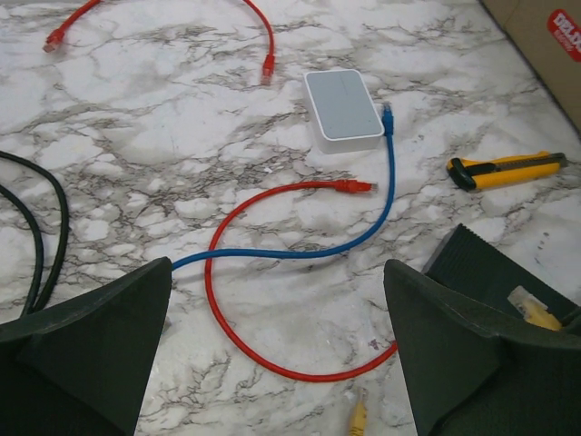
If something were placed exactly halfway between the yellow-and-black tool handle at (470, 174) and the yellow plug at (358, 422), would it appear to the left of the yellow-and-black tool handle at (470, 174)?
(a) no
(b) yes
b
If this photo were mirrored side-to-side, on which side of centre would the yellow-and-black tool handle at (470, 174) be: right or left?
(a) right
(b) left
b
